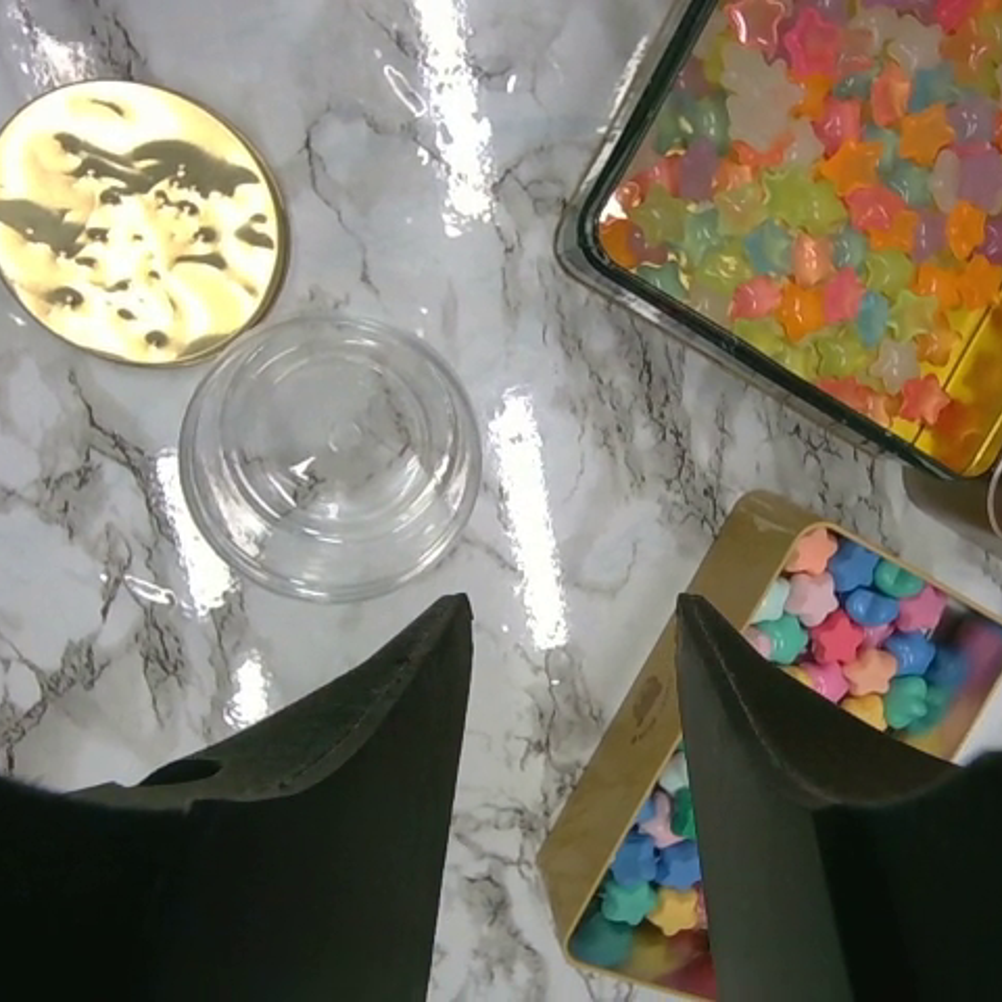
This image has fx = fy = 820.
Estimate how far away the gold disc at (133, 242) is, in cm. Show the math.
True span: about 8.1 cm
Edge pixels: (133, 84), (133, 362)
Apparent span = 362 - 84 = 278 px
Depth = focal length * true span / apparent span = 820 * 8.1 / 278 = 23.9 cm
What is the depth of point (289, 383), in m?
0.277
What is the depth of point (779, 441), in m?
0.328
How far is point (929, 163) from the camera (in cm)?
30.4
